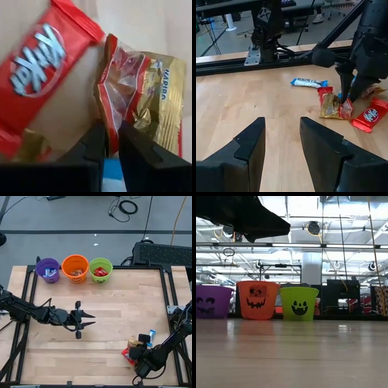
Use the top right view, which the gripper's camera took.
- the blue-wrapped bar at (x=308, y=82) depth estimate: 46 cm.
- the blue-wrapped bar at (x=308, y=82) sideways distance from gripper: Right by 10 cm.
